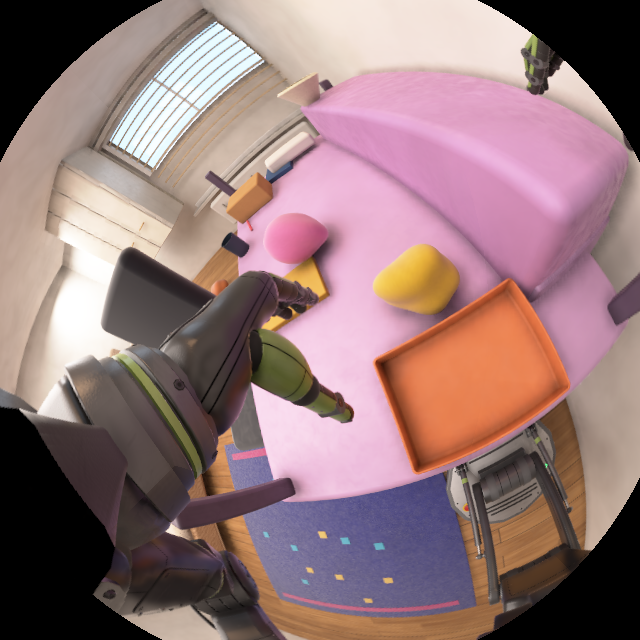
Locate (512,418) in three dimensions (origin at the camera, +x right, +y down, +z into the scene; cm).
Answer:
(31.8, 16.3, 22.6)

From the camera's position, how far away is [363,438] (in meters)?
0.368

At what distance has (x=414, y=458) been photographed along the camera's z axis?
28.6 centimetres

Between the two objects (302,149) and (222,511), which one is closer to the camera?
(222,511)

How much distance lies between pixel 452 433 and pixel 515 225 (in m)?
0.336

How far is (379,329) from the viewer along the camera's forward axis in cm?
42.5

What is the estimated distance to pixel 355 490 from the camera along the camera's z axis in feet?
1.093

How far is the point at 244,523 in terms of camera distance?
1275 mm

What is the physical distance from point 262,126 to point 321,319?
2.773 metres

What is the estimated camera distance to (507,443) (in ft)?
1.684

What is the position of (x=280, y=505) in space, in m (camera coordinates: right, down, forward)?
(-0.296, 1.389, 1.169)

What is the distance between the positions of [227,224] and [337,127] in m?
2.800

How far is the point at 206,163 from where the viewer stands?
6.418 ft

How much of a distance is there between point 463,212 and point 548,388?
0.355 m

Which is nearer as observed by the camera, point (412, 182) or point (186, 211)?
point (412, 182)

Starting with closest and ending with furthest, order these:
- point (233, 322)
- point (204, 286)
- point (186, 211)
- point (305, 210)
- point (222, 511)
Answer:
point (233, 322), point (222, 511), point (305, 210), point (186, 211), point (204, 286)

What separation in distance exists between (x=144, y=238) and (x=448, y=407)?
290.1 centimetres

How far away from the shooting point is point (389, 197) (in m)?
0.516

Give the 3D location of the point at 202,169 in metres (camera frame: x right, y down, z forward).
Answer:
(-1.514, -1.939, 2.001)

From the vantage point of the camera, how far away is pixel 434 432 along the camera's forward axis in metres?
0.298

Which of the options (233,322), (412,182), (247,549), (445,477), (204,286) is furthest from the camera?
(204,286)

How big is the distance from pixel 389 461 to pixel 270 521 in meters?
1.669

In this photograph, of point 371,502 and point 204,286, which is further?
point 204,286
